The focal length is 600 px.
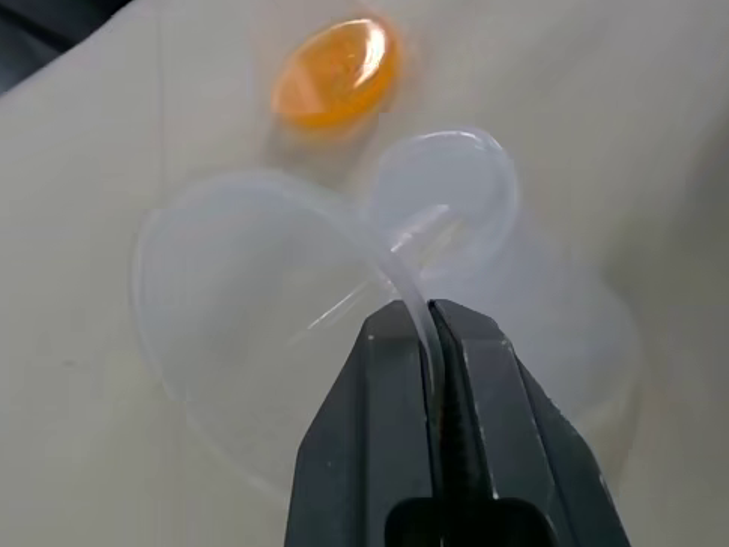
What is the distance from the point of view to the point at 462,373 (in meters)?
0.071

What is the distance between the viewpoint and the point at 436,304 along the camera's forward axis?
9.0cm

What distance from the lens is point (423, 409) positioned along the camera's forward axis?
0.215ft

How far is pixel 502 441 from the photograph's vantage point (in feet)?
0.205

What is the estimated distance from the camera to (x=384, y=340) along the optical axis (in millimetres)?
76
